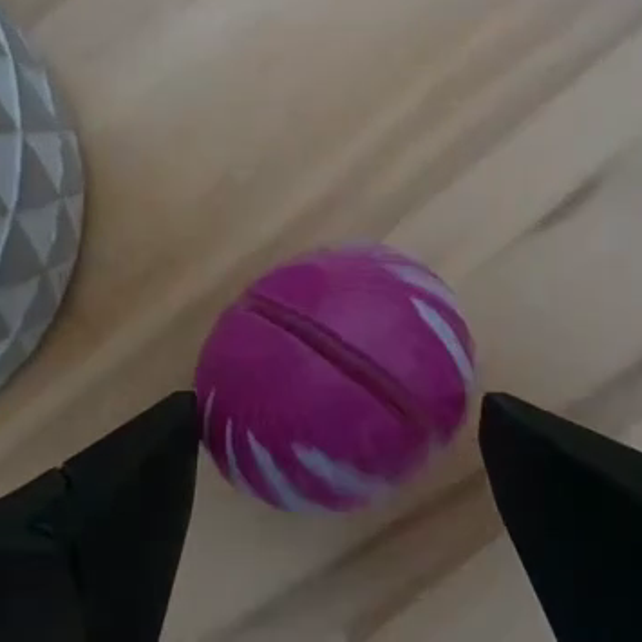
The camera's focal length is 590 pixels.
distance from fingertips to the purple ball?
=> Distance is 17 millimetres.
